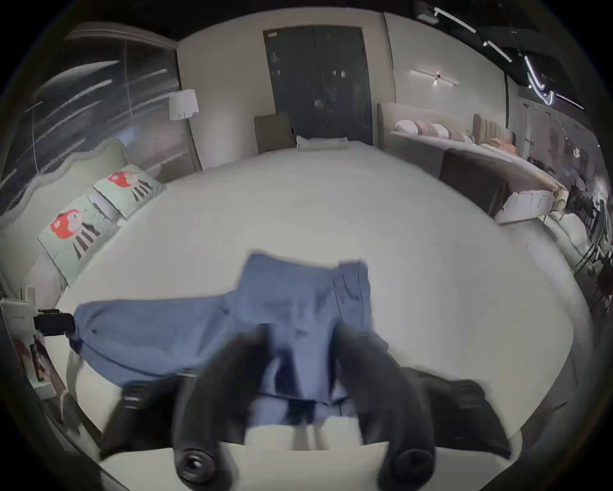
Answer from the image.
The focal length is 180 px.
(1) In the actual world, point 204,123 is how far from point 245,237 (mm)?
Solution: 2852 millimetres
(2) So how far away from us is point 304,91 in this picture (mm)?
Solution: 1988 millimetres.
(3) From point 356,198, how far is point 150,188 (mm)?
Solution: About 1277 millimetres apart.
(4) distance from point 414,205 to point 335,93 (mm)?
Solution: My estimate is 2727 millimetres.
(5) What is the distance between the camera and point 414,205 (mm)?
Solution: 365 millimetres, roughly.
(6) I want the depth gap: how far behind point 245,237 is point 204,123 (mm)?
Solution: The gap is 1689 millimetres.
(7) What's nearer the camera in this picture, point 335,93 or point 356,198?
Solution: Point 356,198, by the look of it.
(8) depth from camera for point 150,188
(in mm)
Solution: I'd say 873 millimetres.
